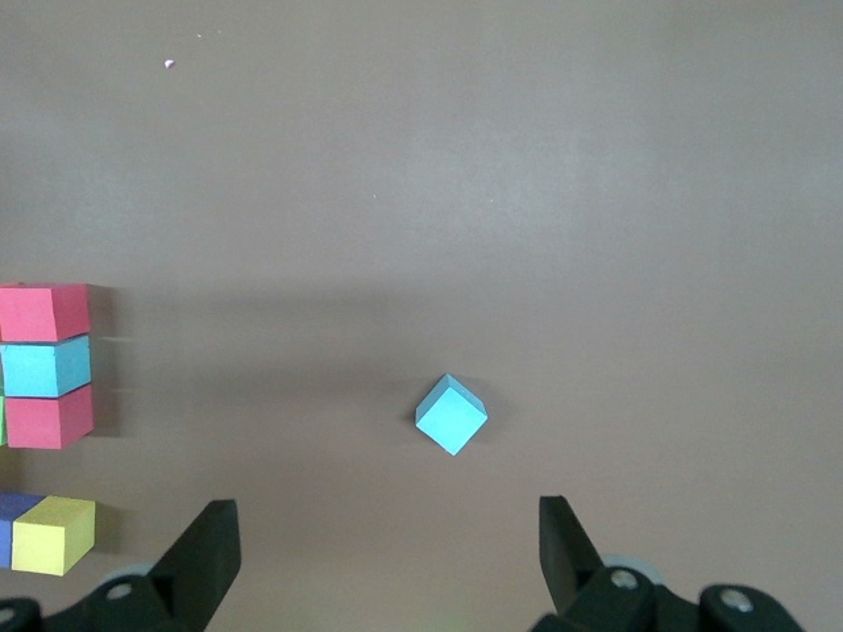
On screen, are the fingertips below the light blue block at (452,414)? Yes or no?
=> yes
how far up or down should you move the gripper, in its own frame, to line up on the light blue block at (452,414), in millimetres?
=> down by 97mm
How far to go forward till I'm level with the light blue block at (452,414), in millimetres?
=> 406mm
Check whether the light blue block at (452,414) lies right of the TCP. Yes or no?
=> yes
